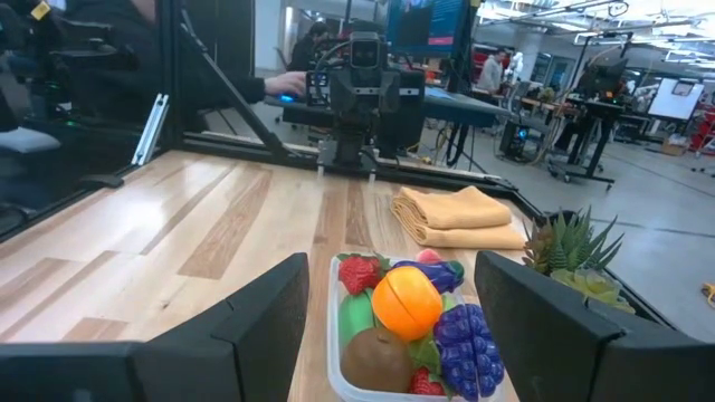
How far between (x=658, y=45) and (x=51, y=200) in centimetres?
589.6

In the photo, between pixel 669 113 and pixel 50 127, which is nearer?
pixel 50 127

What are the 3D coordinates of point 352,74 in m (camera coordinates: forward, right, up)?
(0.568, -0.010, 0.203)

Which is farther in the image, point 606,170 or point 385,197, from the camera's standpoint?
point 606,170

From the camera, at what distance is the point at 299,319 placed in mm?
92

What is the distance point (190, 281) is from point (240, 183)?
28.6cm

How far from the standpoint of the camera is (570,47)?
4.484m

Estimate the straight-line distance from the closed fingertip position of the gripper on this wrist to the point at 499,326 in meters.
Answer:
0.033

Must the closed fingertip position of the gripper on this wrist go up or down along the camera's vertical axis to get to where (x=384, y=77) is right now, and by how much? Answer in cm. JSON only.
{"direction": "up", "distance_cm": 21.1}

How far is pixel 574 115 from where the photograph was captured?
14.152ft

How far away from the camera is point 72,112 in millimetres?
754

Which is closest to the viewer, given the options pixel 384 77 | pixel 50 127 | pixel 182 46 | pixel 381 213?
pixel 384 77

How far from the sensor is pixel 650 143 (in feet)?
16.301

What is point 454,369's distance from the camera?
0.235 m

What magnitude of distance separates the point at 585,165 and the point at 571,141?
35.6cm

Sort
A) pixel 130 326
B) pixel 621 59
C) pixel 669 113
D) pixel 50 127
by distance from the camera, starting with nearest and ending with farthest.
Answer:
1. pixel 130 326
2. pixel 50 127
3. pixel 621 59
4. pixel 669 113

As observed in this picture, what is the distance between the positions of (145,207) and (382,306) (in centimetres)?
39.7

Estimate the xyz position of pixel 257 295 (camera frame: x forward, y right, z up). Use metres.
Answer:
(0.076, -0.021, -0.019)

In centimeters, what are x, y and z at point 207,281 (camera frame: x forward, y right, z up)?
(38.0, -15.9, -8.2)

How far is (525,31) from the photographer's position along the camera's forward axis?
14.885 ft

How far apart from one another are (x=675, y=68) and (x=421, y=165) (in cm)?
533.2

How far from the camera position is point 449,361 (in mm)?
239

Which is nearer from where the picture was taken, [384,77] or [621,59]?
[384,77]

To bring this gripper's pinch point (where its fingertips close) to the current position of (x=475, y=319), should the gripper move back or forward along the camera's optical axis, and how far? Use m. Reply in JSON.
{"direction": "forward", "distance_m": 0.139}

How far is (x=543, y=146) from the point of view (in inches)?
183.47

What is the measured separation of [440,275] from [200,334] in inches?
11.31

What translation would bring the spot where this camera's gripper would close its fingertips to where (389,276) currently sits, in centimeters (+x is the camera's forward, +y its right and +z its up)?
(17.4, 1.3, -3.8)
